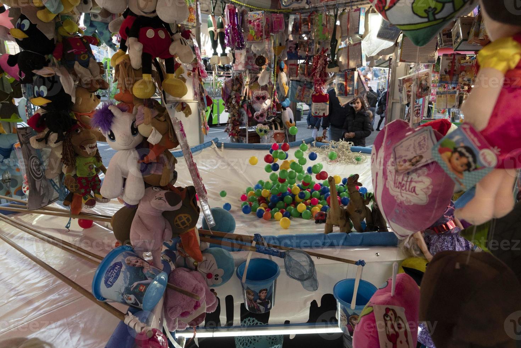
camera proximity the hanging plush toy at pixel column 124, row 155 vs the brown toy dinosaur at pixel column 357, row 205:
hanging plush toy
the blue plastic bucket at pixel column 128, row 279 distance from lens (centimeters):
97.4
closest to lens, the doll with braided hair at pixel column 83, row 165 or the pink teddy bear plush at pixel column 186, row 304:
pink teddy bear plush
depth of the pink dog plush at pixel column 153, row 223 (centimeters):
111.4
